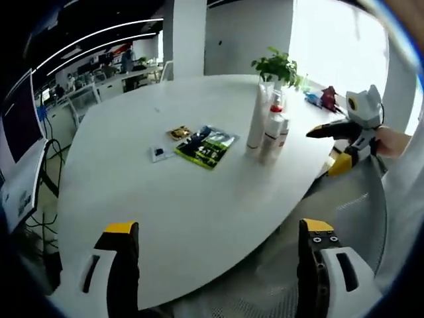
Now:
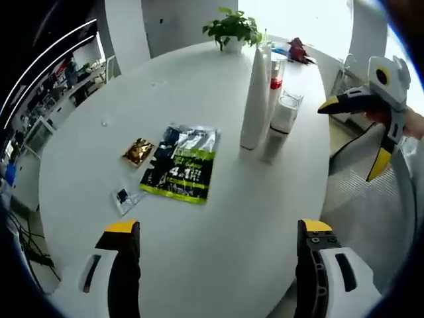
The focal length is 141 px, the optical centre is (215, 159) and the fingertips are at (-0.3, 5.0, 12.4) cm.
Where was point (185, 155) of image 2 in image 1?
[211, 143]
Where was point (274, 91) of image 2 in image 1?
[273, 113]
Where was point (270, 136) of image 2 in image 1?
[264, 140]
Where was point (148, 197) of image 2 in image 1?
[177, 157]
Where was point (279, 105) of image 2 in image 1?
[271, 119]
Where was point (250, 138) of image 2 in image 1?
[253, 140]
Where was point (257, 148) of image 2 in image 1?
[256, 148]
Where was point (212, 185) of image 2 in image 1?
[221, 163]
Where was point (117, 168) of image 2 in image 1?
[159, 137]
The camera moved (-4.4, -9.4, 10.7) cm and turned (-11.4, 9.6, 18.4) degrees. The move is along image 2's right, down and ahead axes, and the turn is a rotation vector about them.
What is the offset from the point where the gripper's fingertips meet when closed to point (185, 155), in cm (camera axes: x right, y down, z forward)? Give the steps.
Same point in image 1: (211, 143)
Lens distortion: small
With the camera's turn undone = (211, 143) rotated by (11.4, -9.6, -18.4) degrees = (177, 119)
Shift in y = 119 - 155 = -36 px
Pixels from centre = 119 - 159 = -40 px
Depth = (focal length × move down - pixels from centre × move ahead) / shift = (141 × (-9.4) - (-40) × 10.7) / (-36) = (-1325.4 - (-428)) / (-36) = -897.4 / (-36) = 24.9 cm
Right of the camera = (x - centre x) × depth / focal length = (185 - 215) × 24.9 / 141 = -5.3 cm
Down from the camera = (y - centre y) × depth / focal length = (155 - 159) × 24.9 / 141 = -0.7 cm
Offset = (right, down, depth) - fingertips = (-5.3, -0.7, 24.9) - (-0.3, 5.0, 12.4) = (-5.0, -5.7, 12.5) cm
Would closing now pinch that exact spot? no
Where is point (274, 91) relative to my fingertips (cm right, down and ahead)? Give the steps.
Same point in image 1: (273, 113)
Lens distortion: large, but it mostly cancels out here
With the camera's turn undone = (273, 113) rotated by (11.4, -9.6, -18.4) degrees = (229, 69)
Shift in x = 229 - 274 = -45 px
Pixels from centre = 229 - 215 = 14 px
Depth = (focal length × move right - pixels from centre × move ahead) / shift = (141 × (-4.4) - 14 × 10.7) / (-45) = (-620.4 - 149.8) / (-45) = -770.2 / (-45) = 17.1 cm
Right of the camera ≈ 8.5 cm
Down from the camera ≈ -9.7 cm
Offset = (right, down, depth) - fingertips = (8.5, -9.7, 17.1) - (-0.3, 5.0, 12.4) = (8.8, -14.7, 4.7) cm
Would closing now pinch that exact spot? no
